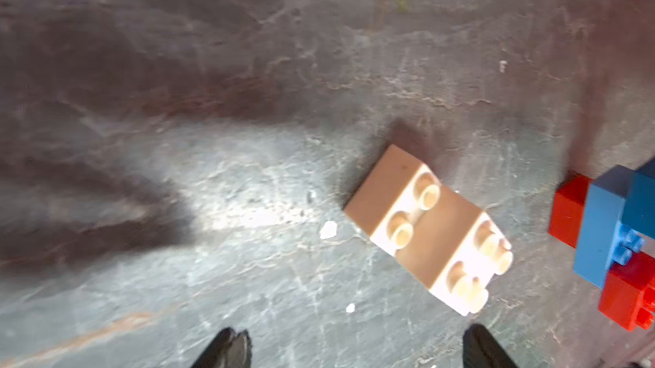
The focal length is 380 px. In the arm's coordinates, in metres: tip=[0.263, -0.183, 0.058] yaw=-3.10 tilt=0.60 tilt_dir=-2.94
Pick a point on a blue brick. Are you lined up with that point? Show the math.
Blue brick: pixel (607, 244)
Spot straight below the gripper: (276, 242)
Gap right in the image ≈ 0.185 m
Gap up in the image ≈ -0.057 m
Image right, in the arm's axes = (cos(yaw), sin(yaw)) = (cos(-3.10), sin(-3.10)) = (-0.999, -0.042)
Image up, in the arm's axes = (-sin(yaw), cos(yaw)) = (0.042, -0.999)
Move = gap right * image right + gap up * image up = 0.185 * (-0.999, -0.042) + (-0.057) * (0.042, -0.999) = (-0.187, 0.049) m
Target = tip + move = (0.263, -0.183) + (-0.187, 0.049) = (0.076, -0.134) m
Length of the move = sqrt((-0.187)^2 + 0.049^2) = 0.193 m
Lined up (within 0.02 m)? 0.193 >= 0.02, so no
